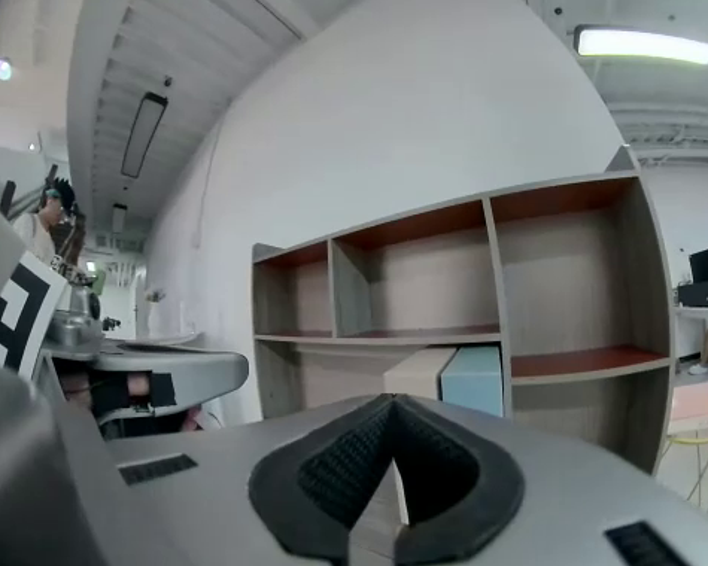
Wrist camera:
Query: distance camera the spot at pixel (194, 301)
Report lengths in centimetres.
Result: 137 cm
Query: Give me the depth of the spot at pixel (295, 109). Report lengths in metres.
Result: 0.91 m
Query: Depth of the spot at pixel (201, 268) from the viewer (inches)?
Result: 52 in
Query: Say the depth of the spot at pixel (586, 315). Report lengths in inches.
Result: 11 in
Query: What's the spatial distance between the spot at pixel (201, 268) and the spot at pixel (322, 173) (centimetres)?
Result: 107 cm
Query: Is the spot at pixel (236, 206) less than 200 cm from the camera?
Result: Yes
